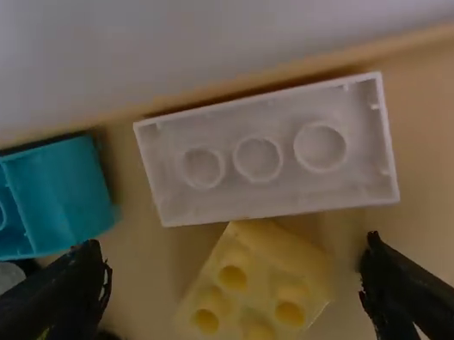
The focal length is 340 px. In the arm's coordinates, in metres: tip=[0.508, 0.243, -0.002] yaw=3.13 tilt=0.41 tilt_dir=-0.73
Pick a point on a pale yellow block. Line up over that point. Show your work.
Pale yellow block: at (262, 286)
Spot straight below the gripper: (230, 260)
Error right in the image ≈ 0.011 m
Error up in the image ≈ -0.003 m
Image right, in the arm's axes = (cos(yaw), sin(yaw)) = (cos(3.13), sin(3.13)) = (-1.000, 0.012)
Image up, in the arm's axes = (-sin(yaw), cos(yaw)) = (-0.012, -1.000)
Move = error right × image right + error up × image up = 0.011 × (-1.000, 0.012) + (-0.003) × (-0.012, -1.000) = (-0.011, 0.003) m
Goal = tip + move = (0.508, 0.243) + (-0.011, 0.003) = (0.497, 0.246) m
Distance to move = √((-0.011)² + 0.003²) = 0.011 m
Already lined up (within 0.02 m)? 0.011 < 0.02, so yes
